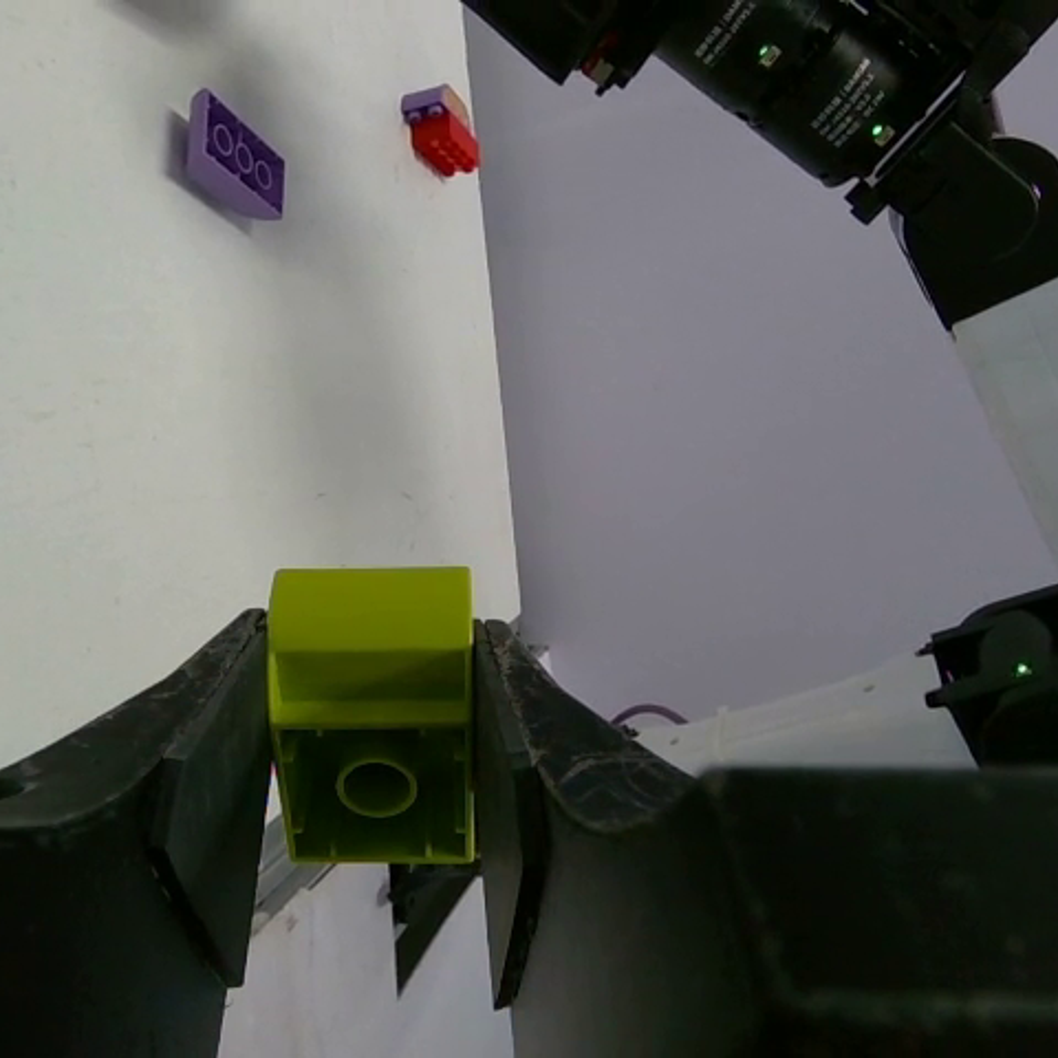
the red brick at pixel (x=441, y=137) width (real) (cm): 4.3
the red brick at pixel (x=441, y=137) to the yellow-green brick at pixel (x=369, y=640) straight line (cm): 59.2
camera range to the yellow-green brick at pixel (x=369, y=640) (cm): 13.1
